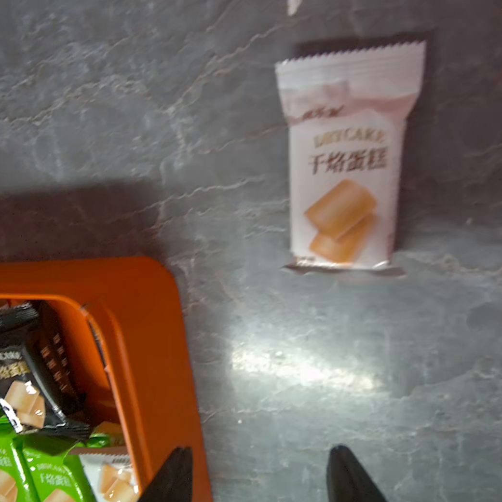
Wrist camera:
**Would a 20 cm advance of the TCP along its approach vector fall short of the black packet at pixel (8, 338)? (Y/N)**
N

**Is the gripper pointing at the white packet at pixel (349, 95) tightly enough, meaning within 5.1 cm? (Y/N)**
N

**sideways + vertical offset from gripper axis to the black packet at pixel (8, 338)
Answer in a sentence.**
Aligning the claw with the black packet at pixel (8, 338) in the tool frame takes 14.7 cm to the left and 2.4 cm down.

